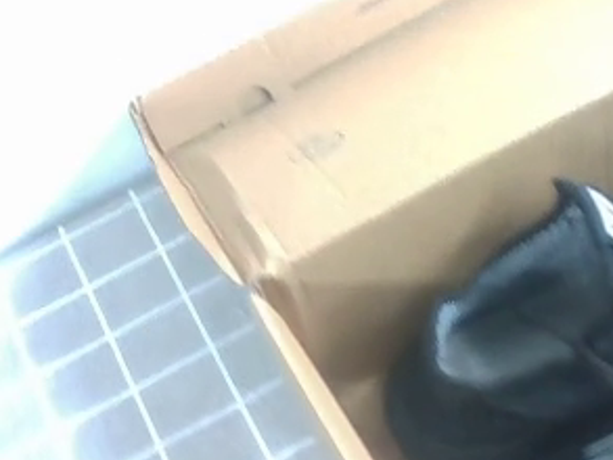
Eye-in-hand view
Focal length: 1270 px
**Question:** Can you tell how far the surface at (574, 281) is from the camera? Round it. Tell me briefly.
**Answer:** 58 cm.

**Question:** Give me the range from the camera to the surface at (496, 220). Round it. Tell me briefly.
**Answer:** Roughly 61 cm.

**Question:** Tell me whether the surface at (44, 233) is closer to the camera than the surface at (442, 297). Reply YES or NO.
**Answer:** NO

**Question:** So how far away from us is the surface at (388, 67) in this picture? Round it. Tell me briefly.
**Answer:** That's 71 cm.

**Question:** How far does the camera sit from the surface at (542, 130)? Round it. Tell me briefly.
**Answer:** Depth: 59 cm.

**Question:** What's the distance to the surface at (501, 53) from the camera position? Round it. Tell me briefly.
**Answer:** 67 cm, roughly.

